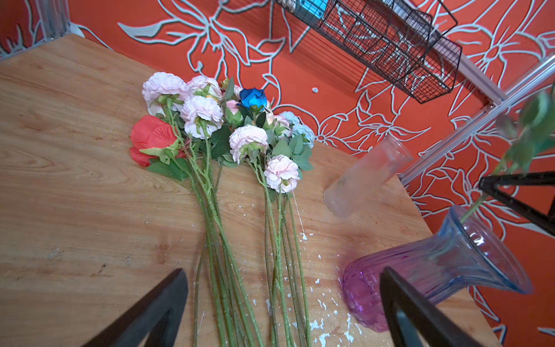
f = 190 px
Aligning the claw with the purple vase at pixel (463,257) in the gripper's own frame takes 8.2 in right and 3.8 in down.
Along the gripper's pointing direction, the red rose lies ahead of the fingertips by 9.7 in.
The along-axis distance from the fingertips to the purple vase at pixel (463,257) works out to 3.5 in.
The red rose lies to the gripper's left.
